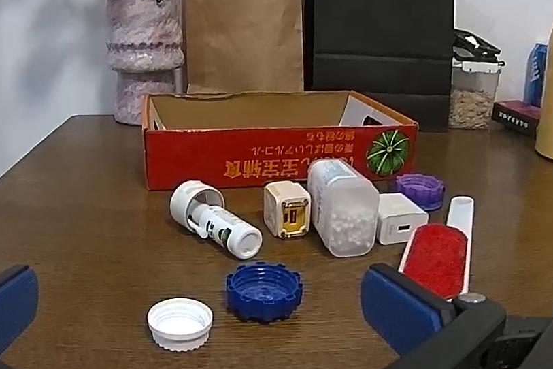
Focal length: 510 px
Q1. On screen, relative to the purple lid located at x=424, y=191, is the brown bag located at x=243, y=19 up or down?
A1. Up.

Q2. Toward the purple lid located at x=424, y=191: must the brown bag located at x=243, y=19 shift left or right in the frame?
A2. Right.

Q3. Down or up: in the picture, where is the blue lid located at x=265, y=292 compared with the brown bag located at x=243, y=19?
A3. Down.

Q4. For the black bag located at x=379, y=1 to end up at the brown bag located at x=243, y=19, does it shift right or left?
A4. Left.

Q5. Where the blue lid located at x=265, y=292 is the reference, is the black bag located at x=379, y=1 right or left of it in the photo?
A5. Right.

